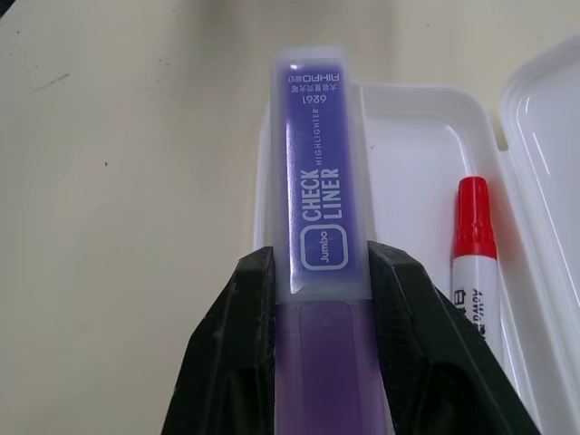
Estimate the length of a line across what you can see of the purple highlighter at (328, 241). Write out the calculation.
Real size ≈ 2.3 cm
Opposite edges: (275, 243), (365, 240)
Apparent size = √((365 − 275)² + (243 − 240)²) = 90 px
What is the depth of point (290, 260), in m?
0.09
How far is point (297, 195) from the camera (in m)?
0.09
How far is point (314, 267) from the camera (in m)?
0.09
